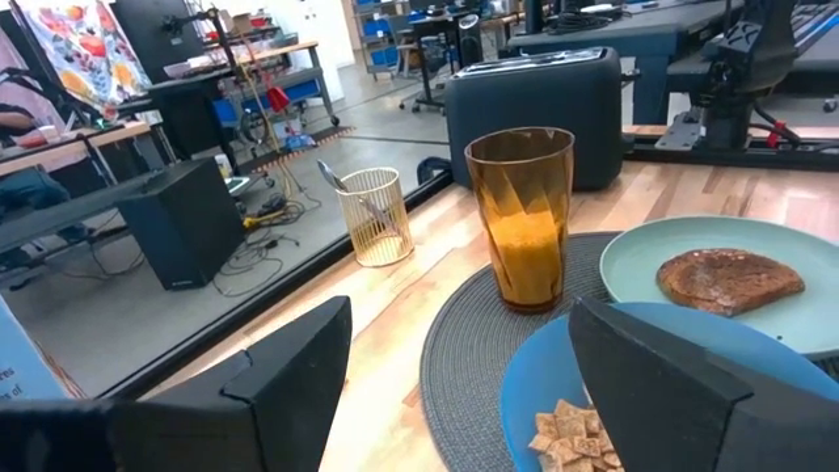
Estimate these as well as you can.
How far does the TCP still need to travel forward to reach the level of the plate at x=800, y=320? 19.5 centimetres
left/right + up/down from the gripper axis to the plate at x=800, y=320 Right by 28.7 centimetres, then down by 11.8 centimetres
